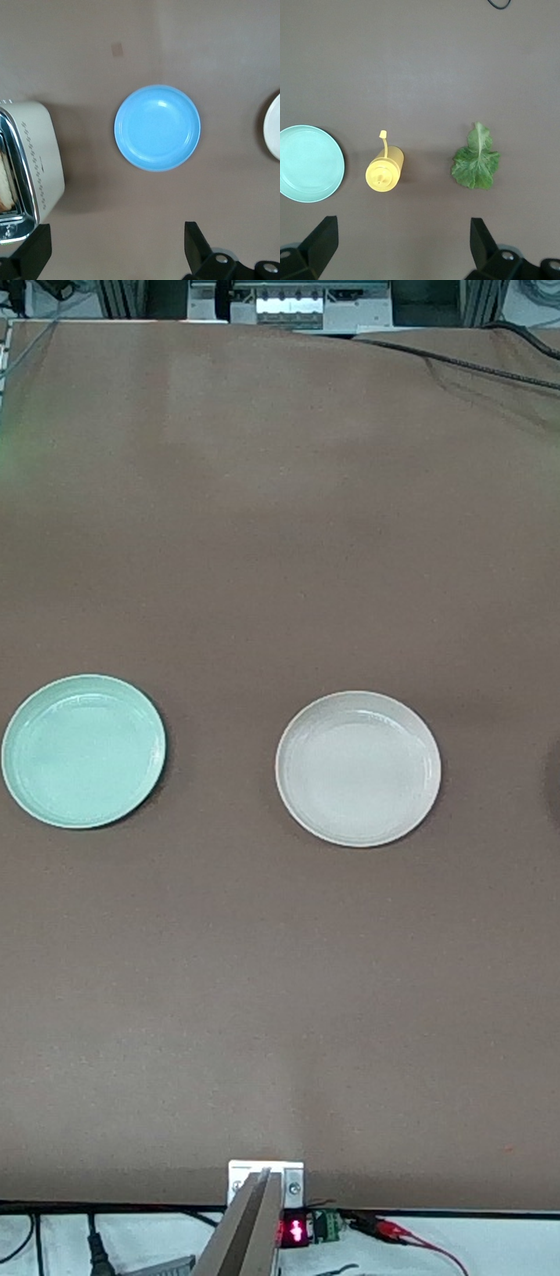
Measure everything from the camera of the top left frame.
how far from the blue plate near (157, 128) are the gripper tips right now
=> approx. 39.2 cm
Check: the toaster near (41, 155) lies to the left of the end effector?
=> yep
How far ahead of the fingertips, along the approach axis, is the toaster near (41, 155)?
=> approx. 27.9 cm
Gripper-frame vertical error to the toaster near (41, 155)?
=> up by 1.4 cm
